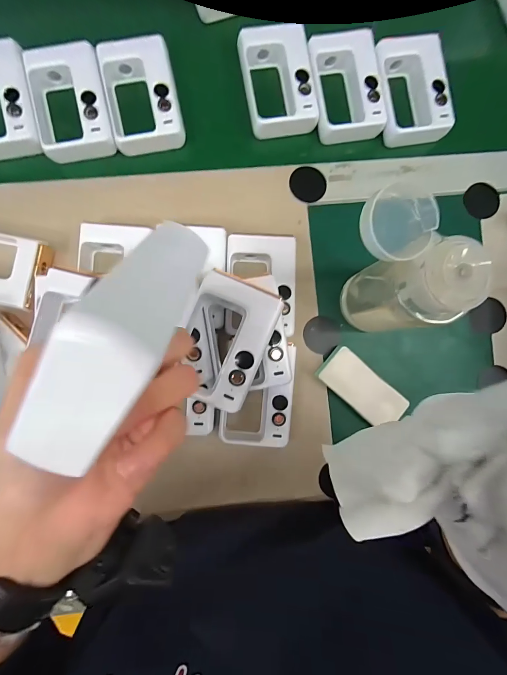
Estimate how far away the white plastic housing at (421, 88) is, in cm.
33.3
